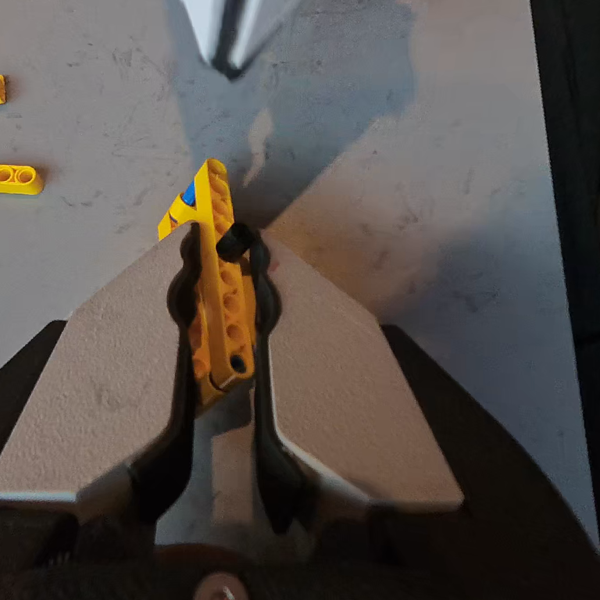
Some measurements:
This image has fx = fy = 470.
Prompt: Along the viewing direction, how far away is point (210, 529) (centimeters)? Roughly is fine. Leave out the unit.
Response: 14

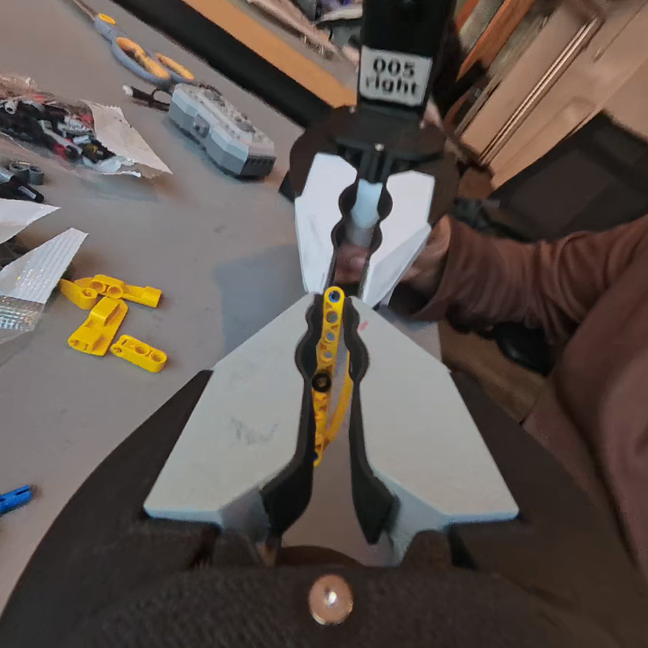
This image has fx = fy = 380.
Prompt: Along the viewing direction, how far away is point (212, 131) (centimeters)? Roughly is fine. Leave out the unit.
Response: 34

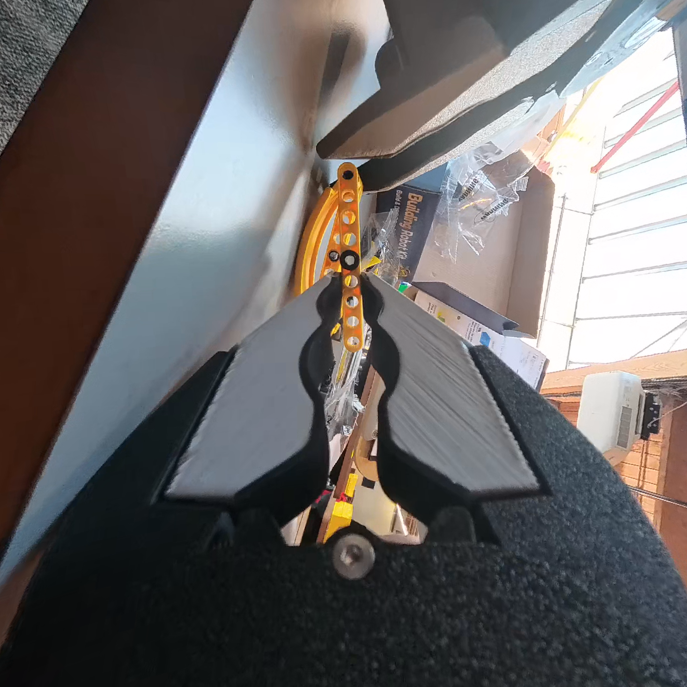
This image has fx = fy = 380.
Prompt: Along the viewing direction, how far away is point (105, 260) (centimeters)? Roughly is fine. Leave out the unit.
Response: 6

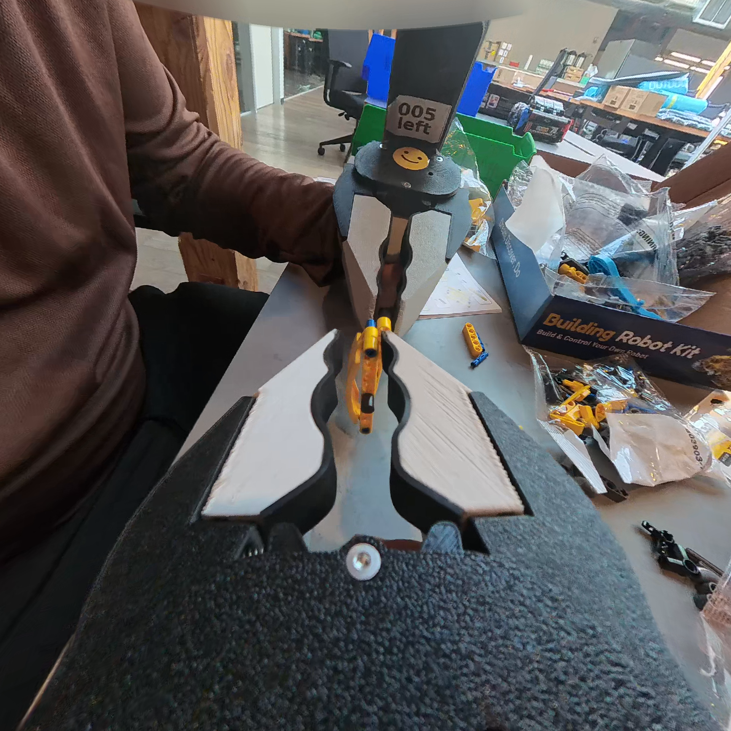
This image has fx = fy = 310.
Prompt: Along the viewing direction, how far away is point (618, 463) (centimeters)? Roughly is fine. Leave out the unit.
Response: 19

